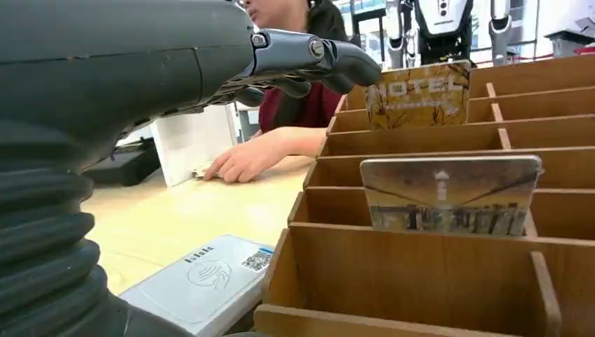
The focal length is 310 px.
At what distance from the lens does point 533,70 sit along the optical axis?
0.171 m

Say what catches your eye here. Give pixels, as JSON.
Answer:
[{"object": "sensor", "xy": [204, 281]}]

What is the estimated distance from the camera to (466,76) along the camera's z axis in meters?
0.140

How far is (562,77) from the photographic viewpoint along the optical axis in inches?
6.59
